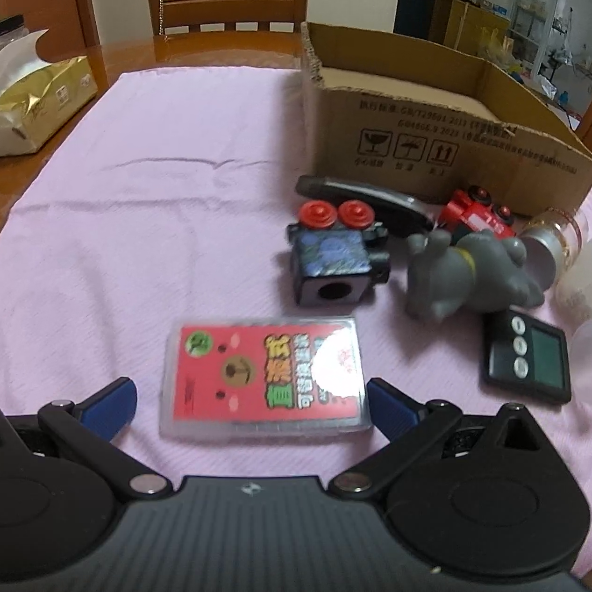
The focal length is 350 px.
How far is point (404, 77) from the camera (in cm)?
33.8
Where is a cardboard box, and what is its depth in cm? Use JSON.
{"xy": [419, 118], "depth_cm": 16.7}
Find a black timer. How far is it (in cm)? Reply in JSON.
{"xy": [525, 359], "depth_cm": 14.4}
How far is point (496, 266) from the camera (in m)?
0.134
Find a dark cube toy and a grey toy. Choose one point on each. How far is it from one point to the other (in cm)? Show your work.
Dark cube toy: at (338, 264), depth ~ 15.6 cm
Grey toy: at (479, 274), depth ~ 13.9 cm
Offset across the image ~ 6.8 cm
Depth offset = 15.6 - 13.9 = 1.7 cm
Straight-line distance = sqrt(offset across the image**2 + depth offset**2) = sqrt(6.8**2 + 1.7**2) = 7.0 cm
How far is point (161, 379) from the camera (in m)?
0.153
